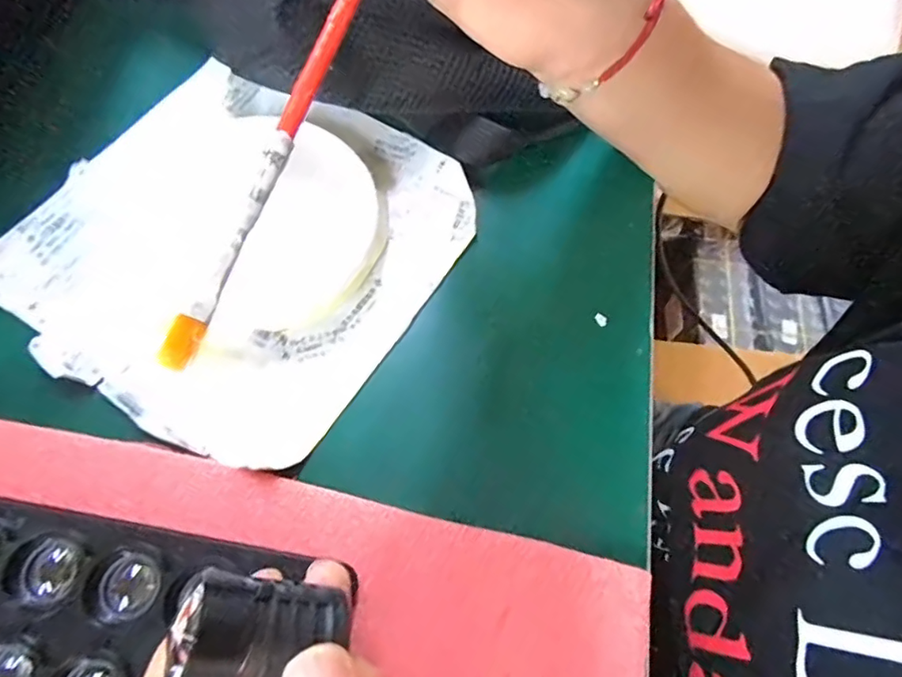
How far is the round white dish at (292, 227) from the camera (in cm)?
27.7
